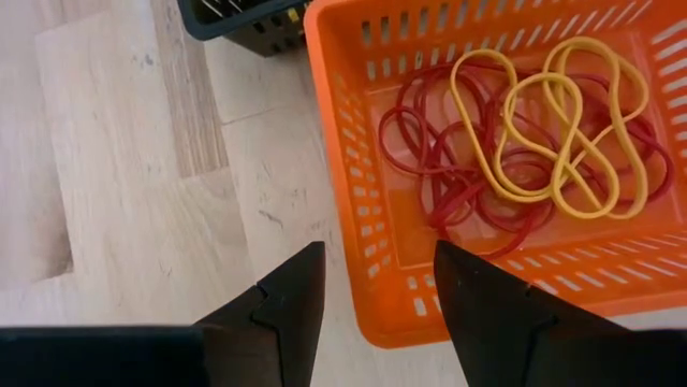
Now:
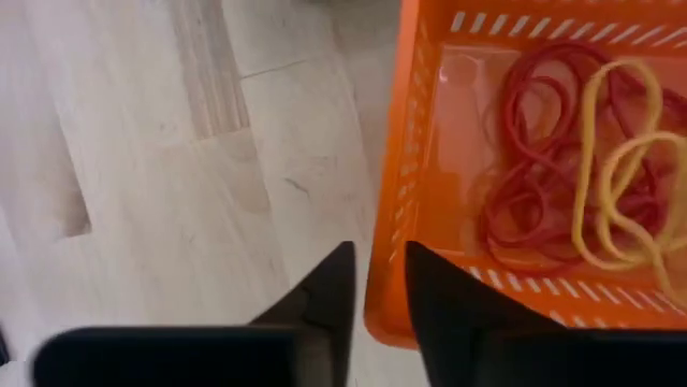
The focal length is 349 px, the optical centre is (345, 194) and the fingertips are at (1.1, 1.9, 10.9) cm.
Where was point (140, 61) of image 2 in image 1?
[133, 114]
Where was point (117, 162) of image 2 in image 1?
[105, 202]
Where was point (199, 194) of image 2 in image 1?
[179, 229]
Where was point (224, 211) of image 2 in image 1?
[202, 244]
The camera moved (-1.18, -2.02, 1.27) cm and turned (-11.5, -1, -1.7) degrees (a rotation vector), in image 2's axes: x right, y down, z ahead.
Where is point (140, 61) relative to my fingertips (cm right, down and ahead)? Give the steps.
In image 1: (133, 114)
Lens distortion: small
Without the rotation = (133, 114) rotated by (11.5, 1, 1.7) degrees = (130, 30)
Parallax in y = 30 − 61 = -31 px
Pixels from centre = 30 − 194 = -164 px
Depth = (focal length × move down − pixels from centre × move ahead) / parallax = (349 × (-2.02) − (-164) × 1.27) / (-31) = (-704.98 − (-208.28)) / (-31) = -496.7 / (-31) = 16.0 cm
Right of the camera = (x − centre x) × depth / focal length = (140 − 345) × 16.0 / 349 = -9.4 cm
Down from the camera = (y − centre y) × depth / focal length = (61 − 194) × 16.0 / 349 = -6.1 cm
From the fingertips = (right, down, depth) − fingertips = (-9.4, -6.1, 16.0) − (1.1, 1.9, 10.9) = (-10.5, -8.0, 5.1) cm
Between the fingers? no
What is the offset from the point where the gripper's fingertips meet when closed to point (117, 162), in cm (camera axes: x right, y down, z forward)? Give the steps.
In image 1: (105, 202)
Lens distortion: small
Without the rotation = (105, 202) rotated by (11.5, 1, 1.7) degrees = (111, 124)
Parallax in y = 124 − 162 = -38 px
Pixels from centre = 124 − 194 = -70 px
Depth = (focal length × move down − pixels from centre × move ahead) / parallax = (349 × (-2.02) − (-70) × 1.27) / (-38) = (-704.98 − (-88.9)) / (-38) = -616.08 / (-38) = 16.2 cm
Right of the camera = (x − centre x) × depth / focal length = (117 − 345) × 16.2 / 349 = -10.6 cm
Down from the camera = (y − centre y) × depth / focal length = (162 − 194) × 16.2 / 349 = -1.5 cm
From the fingertips = (right, down, depth) − fingertips = (-10.6, -1.5, 16.2) − (1.1, 1.9, 10.9) = (-11.7, -3.4, 5.3) cm
Between the fingers? no
